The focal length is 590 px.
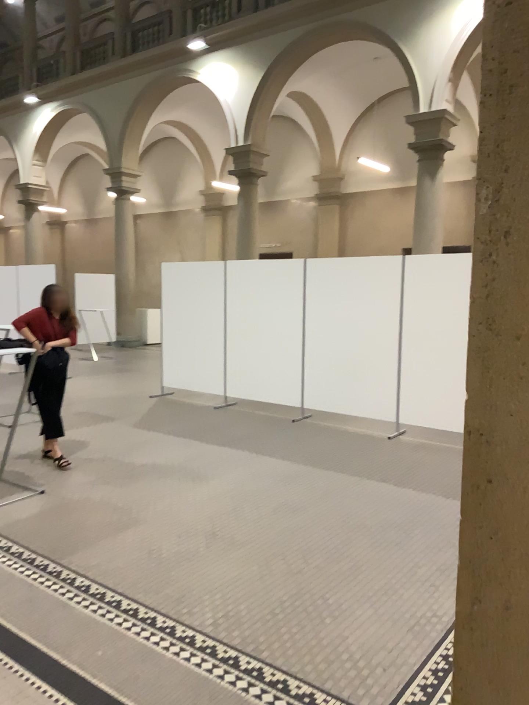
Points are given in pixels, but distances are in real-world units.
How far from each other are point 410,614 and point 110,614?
143 cm

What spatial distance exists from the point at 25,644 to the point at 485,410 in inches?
99.5

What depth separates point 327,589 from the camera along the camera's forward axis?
3.05 metres

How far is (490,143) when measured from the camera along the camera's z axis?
2.27 feet

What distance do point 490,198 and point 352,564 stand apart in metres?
2.99

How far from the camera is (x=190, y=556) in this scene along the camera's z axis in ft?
11.1

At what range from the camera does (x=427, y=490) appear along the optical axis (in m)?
4.53

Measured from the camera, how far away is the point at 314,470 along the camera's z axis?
4961 mm

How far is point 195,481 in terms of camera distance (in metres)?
4.64

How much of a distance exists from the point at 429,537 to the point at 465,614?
3.16 m

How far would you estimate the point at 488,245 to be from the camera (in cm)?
71

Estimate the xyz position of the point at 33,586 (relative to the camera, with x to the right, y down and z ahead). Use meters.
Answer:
(-1.19, 1.25, 3.04)

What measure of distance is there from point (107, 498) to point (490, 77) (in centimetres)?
413

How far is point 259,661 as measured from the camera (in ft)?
8.01

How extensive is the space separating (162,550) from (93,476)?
5.06ft

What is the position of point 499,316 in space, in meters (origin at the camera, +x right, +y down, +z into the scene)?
(0.28, -0.03, 0.69)

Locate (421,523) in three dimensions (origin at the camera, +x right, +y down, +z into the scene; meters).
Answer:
(1.05, 1.18, 3.90)

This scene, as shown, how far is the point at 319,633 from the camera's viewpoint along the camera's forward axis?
2650mm
